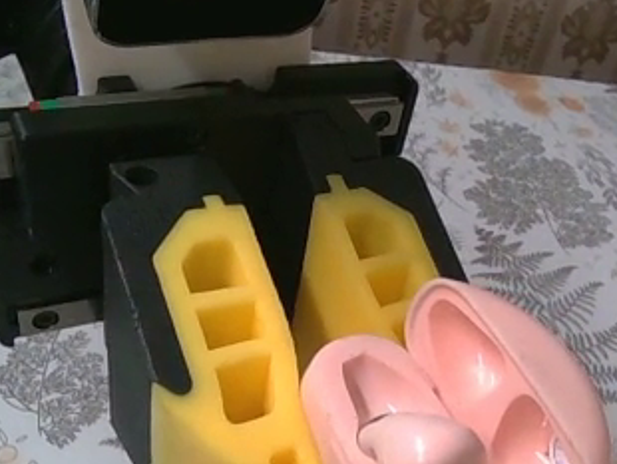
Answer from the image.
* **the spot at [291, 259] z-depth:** 169 mm
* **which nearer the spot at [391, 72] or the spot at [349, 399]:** the spot at [349, 399]
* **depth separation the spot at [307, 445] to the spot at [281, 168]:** 45 mm
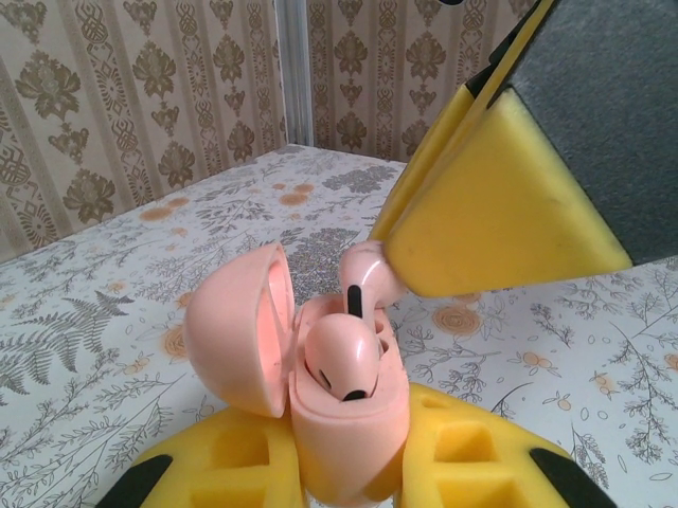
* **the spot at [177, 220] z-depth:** 523 mm
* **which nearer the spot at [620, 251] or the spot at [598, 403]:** the spot at [620, 251]
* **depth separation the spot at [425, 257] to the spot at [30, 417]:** 190 mm
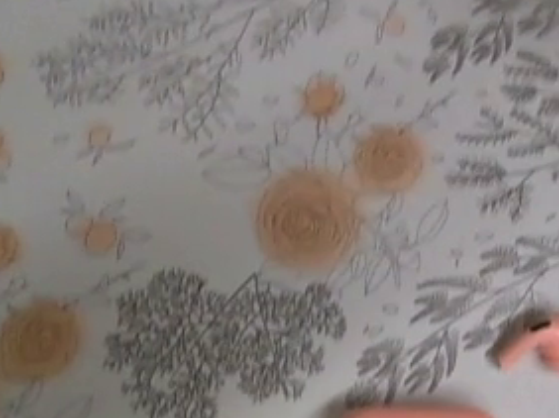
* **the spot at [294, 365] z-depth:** 280 mm
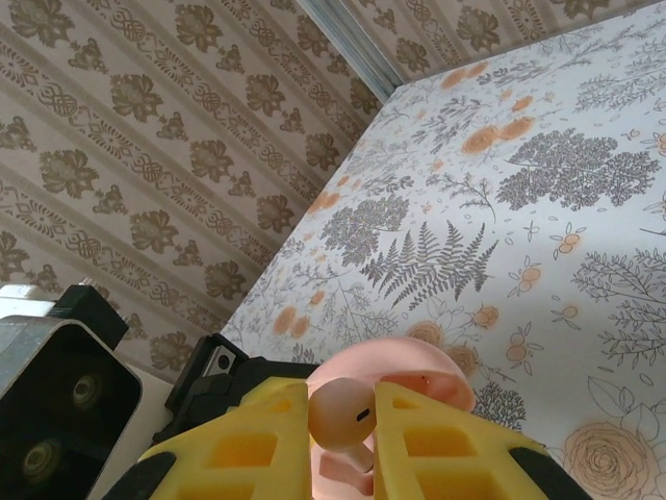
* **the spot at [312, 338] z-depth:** 437 mm
